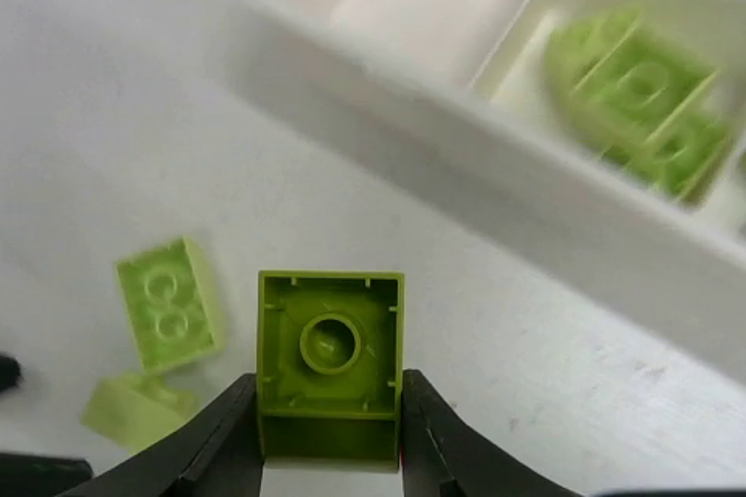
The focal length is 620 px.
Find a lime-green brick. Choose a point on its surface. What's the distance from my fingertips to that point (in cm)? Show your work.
Where the fingertips would meet: pixel (332, 385), depth ≈ 14.9 cm
Lime-green brick: pixel (328, 325), depth ≈ 14.2 cm
Forward = object depth - fingertip depth = 14.2 - 14.9 = -0.7 cm
Right of the fingertips ≈ -0.1 cm
Down from the fingertips ≈ -1.5 cm
Straight-line distance = √(forward² + right² + down²) = √((-0.7)² + (-0.1)² + (-1.5)²) = 1.7 cm
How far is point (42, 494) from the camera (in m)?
0.178
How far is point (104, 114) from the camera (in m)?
0.279
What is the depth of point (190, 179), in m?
0.267
